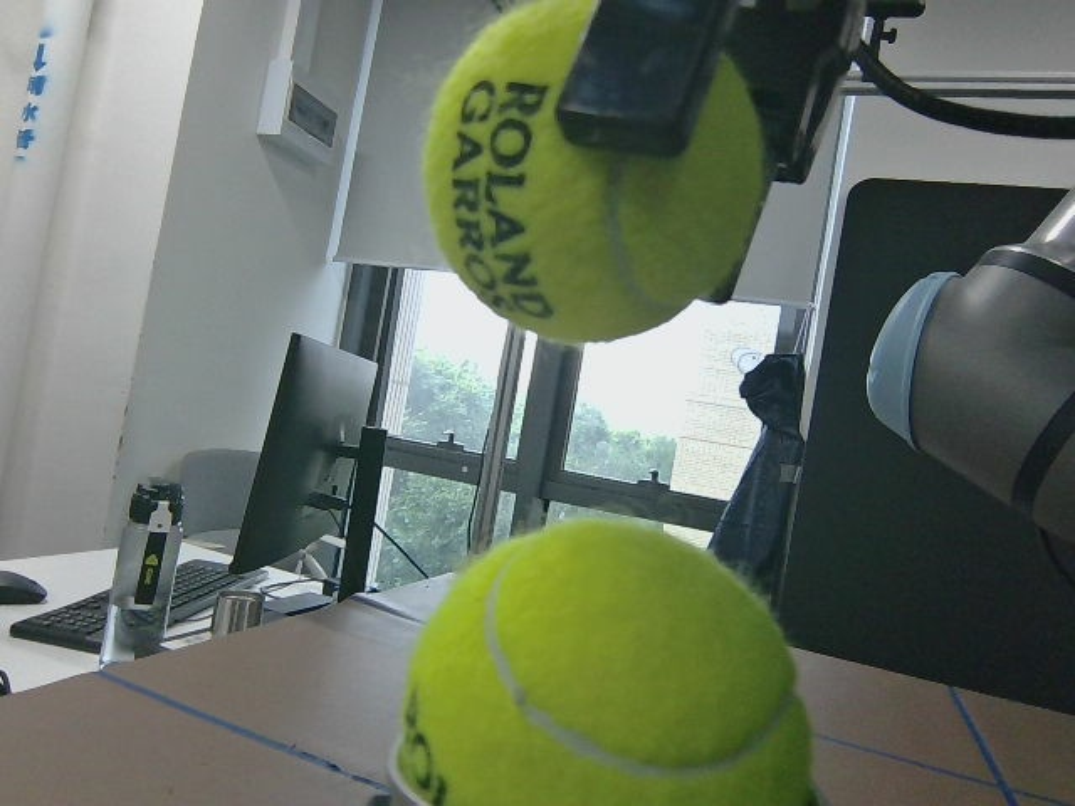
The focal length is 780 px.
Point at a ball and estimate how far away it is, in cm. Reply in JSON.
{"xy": [598, 667], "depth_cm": 11.9}
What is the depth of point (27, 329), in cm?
227.1
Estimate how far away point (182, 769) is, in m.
0.560
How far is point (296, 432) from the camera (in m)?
1.082
